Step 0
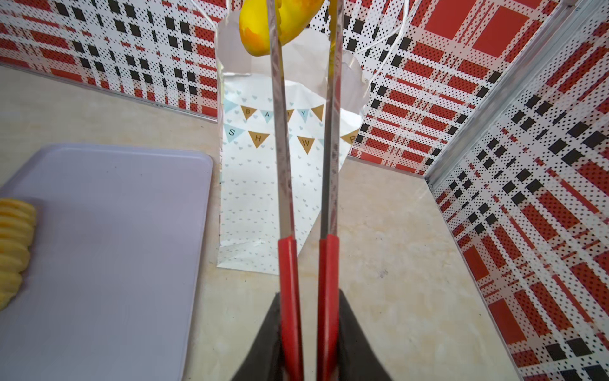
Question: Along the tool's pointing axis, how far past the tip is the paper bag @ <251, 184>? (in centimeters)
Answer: Roughly 12.5 centimetres.

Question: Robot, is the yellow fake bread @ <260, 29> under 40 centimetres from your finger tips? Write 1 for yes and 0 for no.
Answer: 1

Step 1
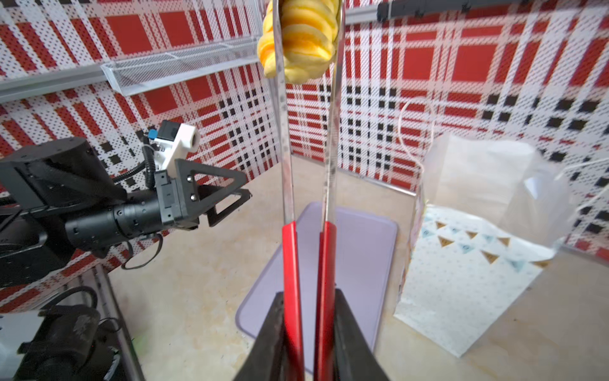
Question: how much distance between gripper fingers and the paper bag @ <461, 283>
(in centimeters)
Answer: 27.6 centimetres, roughly.

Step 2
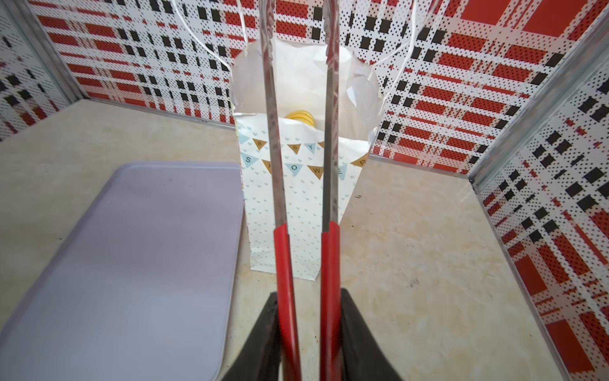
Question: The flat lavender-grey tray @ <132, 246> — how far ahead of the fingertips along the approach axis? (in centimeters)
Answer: That'd be 21.2 centimetres.

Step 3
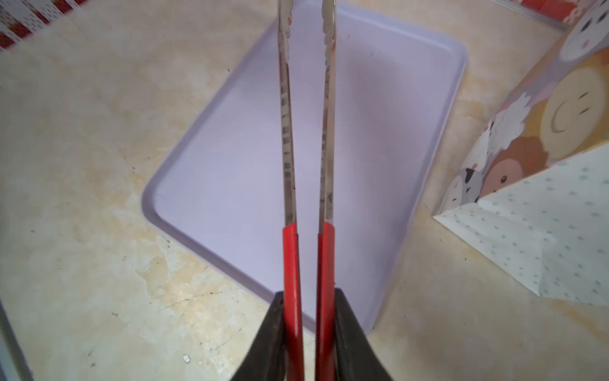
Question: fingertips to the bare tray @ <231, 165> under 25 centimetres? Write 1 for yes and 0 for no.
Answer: 1

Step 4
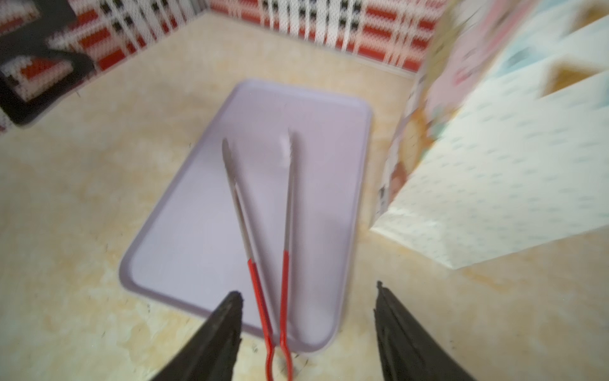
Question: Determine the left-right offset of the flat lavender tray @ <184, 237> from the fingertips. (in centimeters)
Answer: From here, 16.0 centimetres left.

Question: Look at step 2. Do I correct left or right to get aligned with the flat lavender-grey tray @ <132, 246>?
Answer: I'm going with left.

